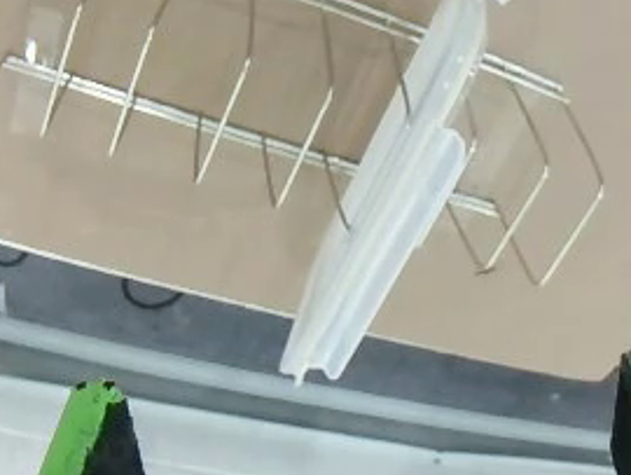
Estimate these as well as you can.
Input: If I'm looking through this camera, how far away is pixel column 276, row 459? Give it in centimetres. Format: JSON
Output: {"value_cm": 175}
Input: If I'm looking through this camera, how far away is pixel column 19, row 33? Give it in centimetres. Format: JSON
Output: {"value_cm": 43}
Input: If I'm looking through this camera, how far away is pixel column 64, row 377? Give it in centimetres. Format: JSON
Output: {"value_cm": 169}
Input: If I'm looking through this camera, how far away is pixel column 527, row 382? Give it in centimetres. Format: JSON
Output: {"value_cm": 192}
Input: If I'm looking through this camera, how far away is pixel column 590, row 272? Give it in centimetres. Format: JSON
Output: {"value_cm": 56}
